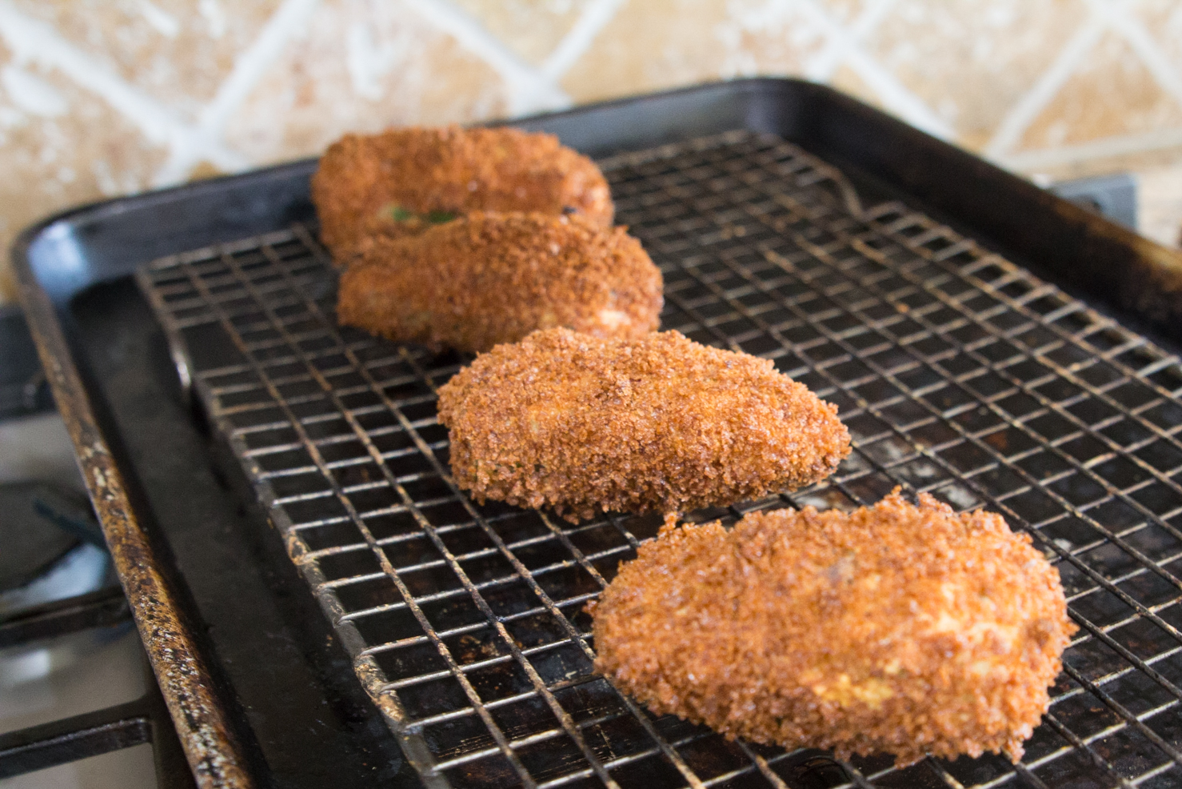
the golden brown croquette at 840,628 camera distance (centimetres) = 31
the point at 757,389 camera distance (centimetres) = 39
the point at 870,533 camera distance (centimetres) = 33
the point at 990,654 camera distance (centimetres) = 31
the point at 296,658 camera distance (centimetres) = 36
